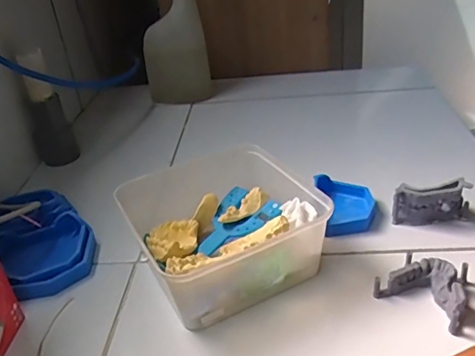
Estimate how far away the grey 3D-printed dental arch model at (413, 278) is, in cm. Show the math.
Edge pixels: (375, 277), (467, 305)
True size: about 8.0 cm
Size in the image = sqrt((467 - 375)^2 + (305 - 277)^2) = 96 px
Focal length: about 490 px
Distance from the camera = focal length * true size / size in the image = 490 * 8.0 / 96 = 40.8 cm
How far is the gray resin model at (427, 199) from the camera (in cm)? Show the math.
Edge pixels: (392, 210), (468, 203)
True size: about 7.7 cm
Size in the image = sqrt((468 - 392)^2 + (210 - 203)^2) = 76 px
Distance from the camera = focal length * true size / size in the image = 490 * 7.7 / 76 = 49.6 cm
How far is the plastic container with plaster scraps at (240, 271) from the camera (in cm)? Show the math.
Edge pixels: (157, 282), (329, 197)
True size: about 18.7 cm
Size in the image = sqrt((329 - 157)^2 + (282 - 197)^2) = 192 px
Distance from the camera = focal length * true size / size in the image = 490 * 18.7 / 192 = 47.7 cm
